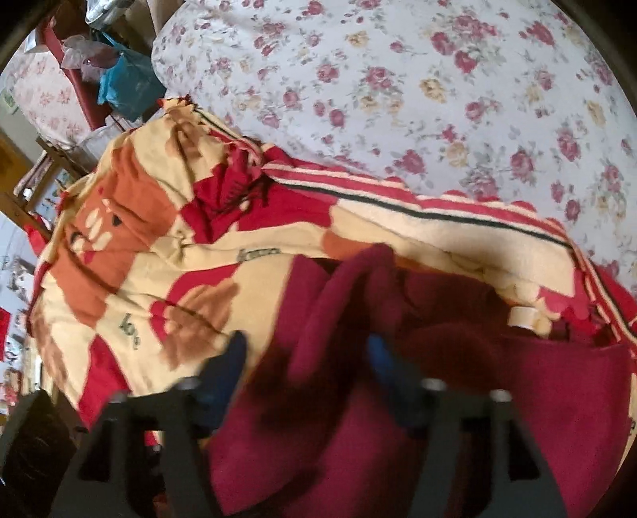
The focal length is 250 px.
**In this picture, how far from the camera is the spot at (175, 85) (centimetres)?**
37.1 cm

**What's the range from the camera to the spot at (477, 185) (centimetres)?**
17.4 cm

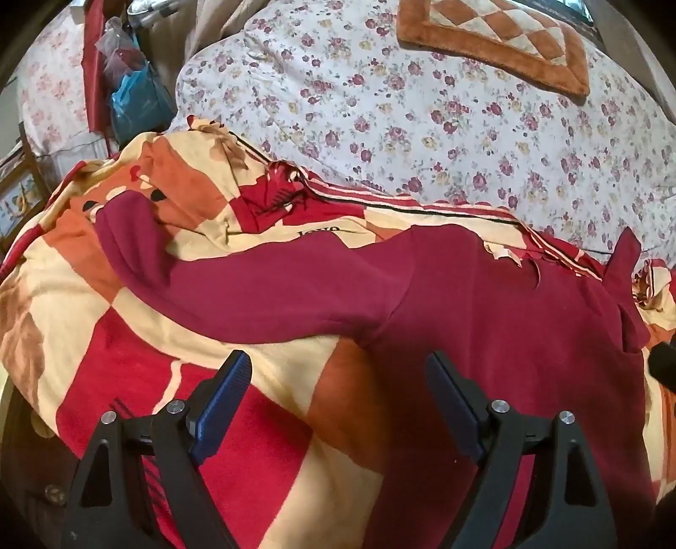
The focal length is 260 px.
**In this picture, how far from the camera is the spot at (146, 221) (centimetres)?**
24.9 cm

**What's the range from the camera to the spot at (293, 226) (centimetres)?**
37.3 cm

